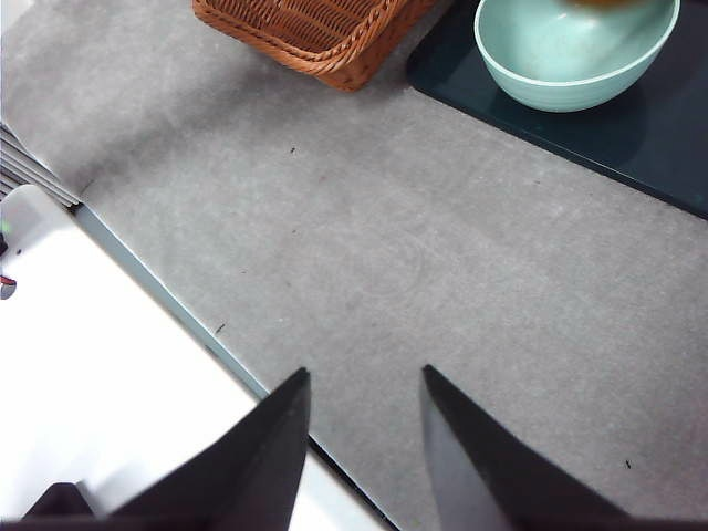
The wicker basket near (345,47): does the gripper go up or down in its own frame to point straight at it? Up.
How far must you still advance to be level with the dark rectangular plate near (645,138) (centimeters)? Approx. 22.9 centimeters.
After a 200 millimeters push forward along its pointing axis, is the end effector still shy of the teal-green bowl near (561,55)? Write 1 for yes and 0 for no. 1
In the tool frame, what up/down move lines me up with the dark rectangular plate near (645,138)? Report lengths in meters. Up: 0.030 meters.
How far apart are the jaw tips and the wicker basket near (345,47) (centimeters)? Approx. 29.7 centimeters.
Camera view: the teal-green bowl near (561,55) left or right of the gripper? Right.
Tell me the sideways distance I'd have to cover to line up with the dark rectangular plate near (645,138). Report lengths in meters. Right: 0.184 meters.
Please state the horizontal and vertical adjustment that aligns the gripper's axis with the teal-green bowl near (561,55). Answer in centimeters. Right: 14.5 centimeters, then up: 8.2 centimeters.
